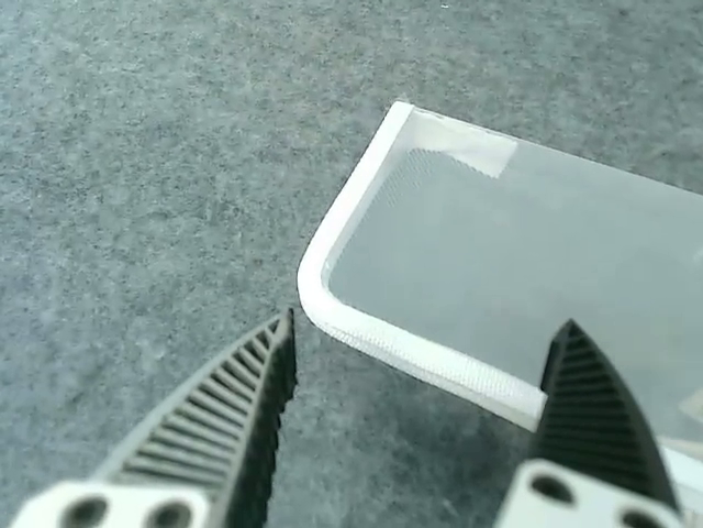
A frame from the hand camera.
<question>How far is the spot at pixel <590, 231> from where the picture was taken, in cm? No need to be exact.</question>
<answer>19cm</answer>
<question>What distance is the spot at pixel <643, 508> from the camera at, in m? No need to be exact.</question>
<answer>0.06m</answer>
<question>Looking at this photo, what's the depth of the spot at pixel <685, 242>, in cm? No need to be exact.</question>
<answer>19cm</answer>
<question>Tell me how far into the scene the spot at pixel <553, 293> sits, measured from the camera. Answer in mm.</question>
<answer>180mm</answer>
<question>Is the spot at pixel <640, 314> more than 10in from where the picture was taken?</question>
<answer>no</answer>
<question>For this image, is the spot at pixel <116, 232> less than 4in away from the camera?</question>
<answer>no</answer>
